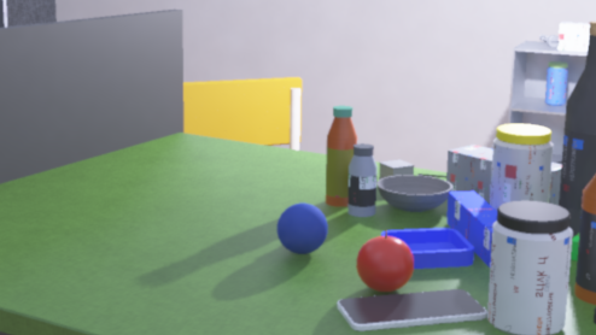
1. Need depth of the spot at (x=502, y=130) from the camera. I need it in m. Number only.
1.36
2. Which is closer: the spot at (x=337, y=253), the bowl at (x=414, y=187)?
spot at (x=337, y=253)
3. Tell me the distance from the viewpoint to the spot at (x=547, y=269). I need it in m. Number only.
0.99
